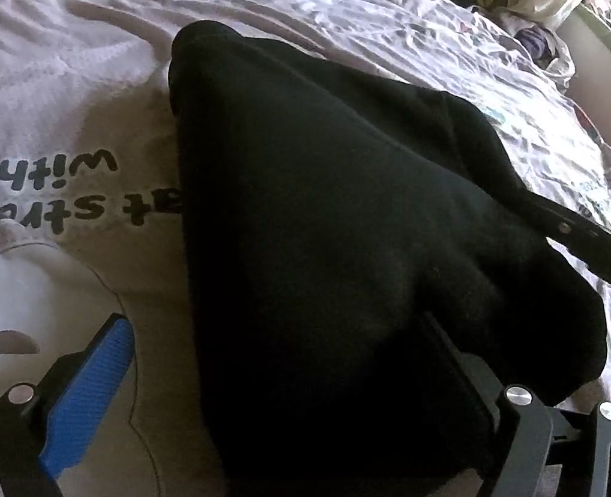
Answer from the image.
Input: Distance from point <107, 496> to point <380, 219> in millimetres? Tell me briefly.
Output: Roughly 147 millimetres.
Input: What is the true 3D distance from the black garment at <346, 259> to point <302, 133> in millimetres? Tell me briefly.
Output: Somewhere around 56 millimetres.
